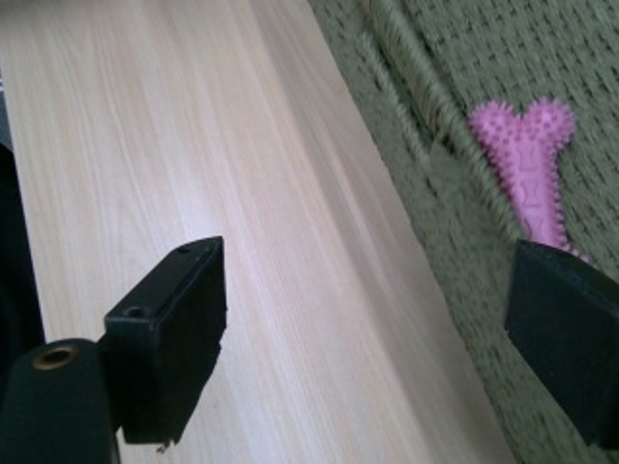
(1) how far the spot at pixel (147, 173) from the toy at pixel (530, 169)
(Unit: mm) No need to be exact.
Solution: 240 mm
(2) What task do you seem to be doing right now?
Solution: I may be reaching for the pink bone-shaped toy, though my gripper isn't holding anything yet.
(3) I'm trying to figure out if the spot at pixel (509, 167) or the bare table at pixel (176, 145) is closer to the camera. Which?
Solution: the spot at pixel (509, 167)
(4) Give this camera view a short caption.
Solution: Pink bone toy on green fabric
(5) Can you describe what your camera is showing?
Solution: My black gripper fingers are open over a light wood-grain surface, next to a green woven fabric with a spiky pink bone-shaped toy lying on it.
